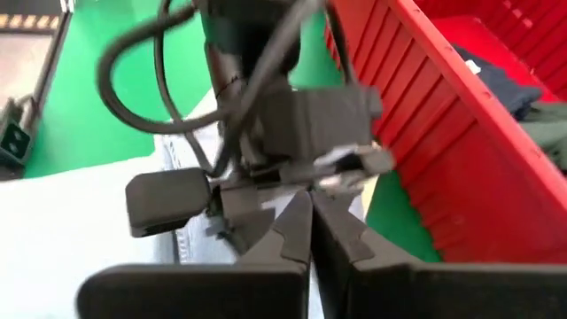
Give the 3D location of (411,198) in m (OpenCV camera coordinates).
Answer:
(0.188, 0.056, 0.424)

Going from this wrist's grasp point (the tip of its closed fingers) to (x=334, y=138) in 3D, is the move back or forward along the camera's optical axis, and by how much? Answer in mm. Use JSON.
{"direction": "forward", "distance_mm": 39}

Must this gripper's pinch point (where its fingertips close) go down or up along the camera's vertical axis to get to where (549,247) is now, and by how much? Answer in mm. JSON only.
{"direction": "down", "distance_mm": 57}

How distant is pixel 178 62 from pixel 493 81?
0.54 m

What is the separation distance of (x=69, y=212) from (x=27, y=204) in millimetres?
51

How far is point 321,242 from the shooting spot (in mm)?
87

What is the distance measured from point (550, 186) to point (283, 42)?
0.24m

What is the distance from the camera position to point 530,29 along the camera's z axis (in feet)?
1.93

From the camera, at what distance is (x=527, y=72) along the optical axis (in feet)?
1.98

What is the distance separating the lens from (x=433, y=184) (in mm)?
370

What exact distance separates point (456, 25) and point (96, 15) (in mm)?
762

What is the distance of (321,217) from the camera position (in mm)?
86

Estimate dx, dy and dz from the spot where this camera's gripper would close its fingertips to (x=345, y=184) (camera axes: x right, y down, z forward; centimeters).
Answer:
(3.5, -0.1, 10.3)

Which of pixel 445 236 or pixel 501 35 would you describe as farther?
pixel 501 35

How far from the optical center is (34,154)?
377mm

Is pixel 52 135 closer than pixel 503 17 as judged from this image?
Yes

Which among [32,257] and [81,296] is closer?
[81,296]

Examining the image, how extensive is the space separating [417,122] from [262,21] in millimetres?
290

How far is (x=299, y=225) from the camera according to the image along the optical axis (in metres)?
0.08

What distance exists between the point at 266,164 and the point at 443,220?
0.965 ft

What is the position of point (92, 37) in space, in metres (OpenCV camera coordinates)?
(-0.338, -0.216, 0.502)

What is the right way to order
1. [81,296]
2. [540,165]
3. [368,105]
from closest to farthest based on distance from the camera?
[81,296]
[368,105]
[540,165]

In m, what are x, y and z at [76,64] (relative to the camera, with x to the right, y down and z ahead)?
(-0.339, -0.157, 0.465)

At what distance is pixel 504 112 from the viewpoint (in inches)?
10.29

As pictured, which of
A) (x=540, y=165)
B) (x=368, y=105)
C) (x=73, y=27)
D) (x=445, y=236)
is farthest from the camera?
(x=73, y=27)

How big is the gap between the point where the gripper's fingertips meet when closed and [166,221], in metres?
0.08

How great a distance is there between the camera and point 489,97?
0.27m
